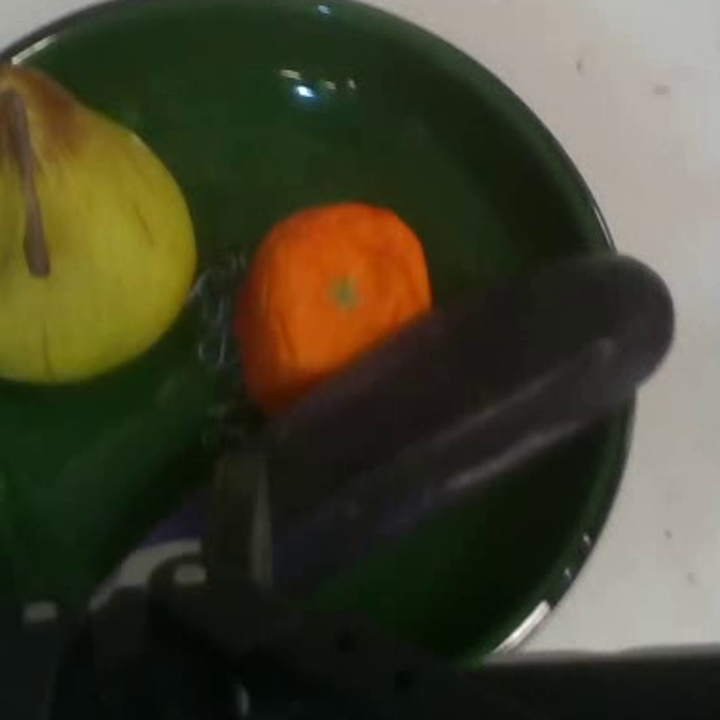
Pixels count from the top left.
Could a parallel gripper set to 0.04 m close around the small orange fruit? Answer: no
How far is the green plate at column 285, row 101 located from the small orange fruit at column 338, row 277? Measure in meters. Use a full sentence. Answer: The distance from the green plate at column 285, row 101 to the small orange fruit at column 338, row 277 is 0.089 m.
Which is farther from the spot the photo was taken from, the green plate or the pear? Use a full sentence. Answer: Of the green plate and the pear, the one farther from the camera is the green plate.
In this picture, how far from the camera is the small orange fruit? Measure in meters. Use a full sentence. Answer: The range from the camera to the small orange fruit is 0.308 m.
